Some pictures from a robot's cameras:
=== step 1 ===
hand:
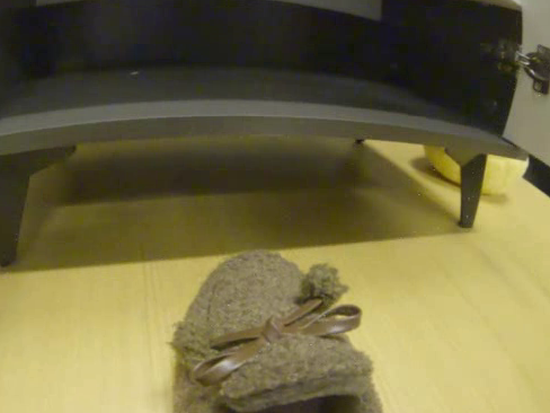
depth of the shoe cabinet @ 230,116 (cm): 22
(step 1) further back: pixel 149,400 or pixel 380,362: pixel 380,362
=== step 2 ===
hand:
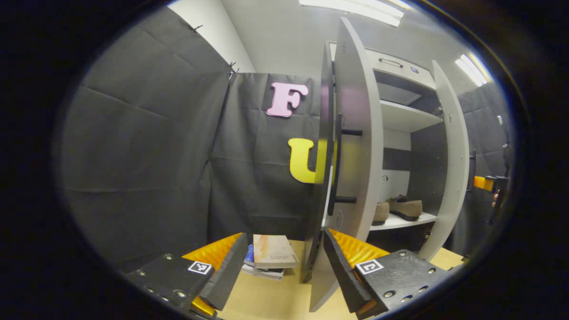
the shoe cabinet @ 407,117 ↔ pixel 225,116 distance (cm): 124
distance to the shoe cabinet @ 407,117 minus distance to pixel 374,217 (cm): 7
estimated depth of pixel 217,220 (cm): 99
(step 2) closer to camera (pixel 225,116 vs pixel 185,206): pixel 185,206
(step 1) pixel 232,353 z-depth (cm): 13
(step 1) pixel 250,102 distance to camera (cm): 26
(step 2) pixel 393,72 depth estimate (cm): 45
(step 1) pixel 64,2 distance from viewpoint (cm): 31
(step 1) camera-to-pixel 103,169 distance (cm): 39
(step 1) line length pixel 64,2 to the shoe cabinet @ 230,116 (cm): 31
